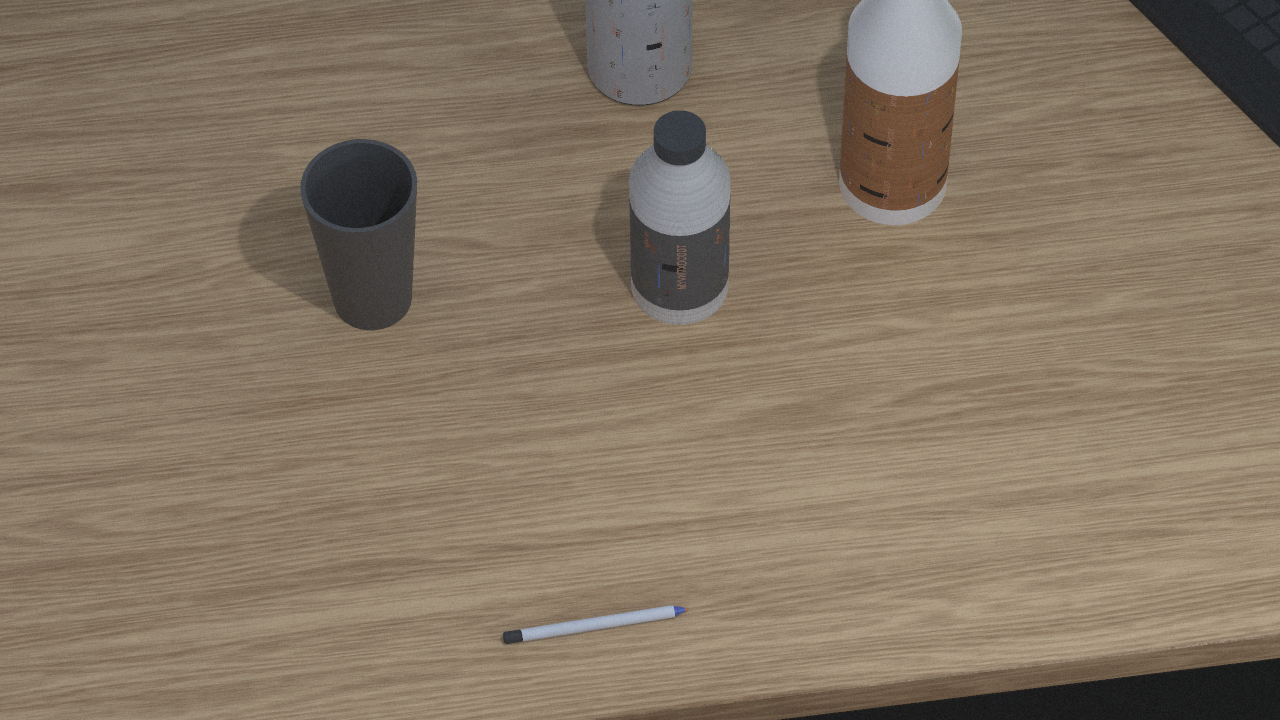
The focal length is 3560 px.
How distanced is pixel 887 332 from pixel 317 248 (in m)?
0.344

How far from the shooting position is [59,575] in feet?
6.701

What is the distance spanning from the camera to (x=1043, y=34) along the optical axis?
2262 mm

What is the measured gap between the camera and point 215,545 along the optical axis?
6.736 feet

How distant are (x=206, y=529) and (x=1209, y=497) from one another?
0.582m

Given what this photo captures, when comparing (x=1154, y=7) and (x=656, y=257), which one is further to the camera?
(x=1154, y=7)

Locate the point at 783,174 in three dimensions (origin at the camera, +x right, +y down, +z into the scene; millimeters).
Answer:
(89, -115, 2201)

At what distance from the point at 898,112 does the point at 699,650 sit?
0.340m

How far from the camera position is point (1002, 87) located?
223.8cm

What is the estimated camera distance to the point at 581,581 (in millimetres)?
2037

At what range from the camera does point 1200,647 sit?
6.606ft

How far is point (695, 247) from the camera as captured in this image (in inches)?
81.70

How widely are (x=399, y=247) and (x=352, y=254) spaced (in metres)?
0.029

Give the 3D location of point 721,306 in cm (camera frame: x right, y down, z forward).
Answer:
(4.9, -3.2, 214.5)

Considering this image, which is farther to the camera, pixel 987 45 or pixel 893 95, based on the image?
pixel 987 45

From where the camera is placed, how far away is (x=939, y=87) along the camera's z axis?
207.8 cm

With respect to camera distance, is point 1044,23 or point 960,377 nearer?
point 960,377
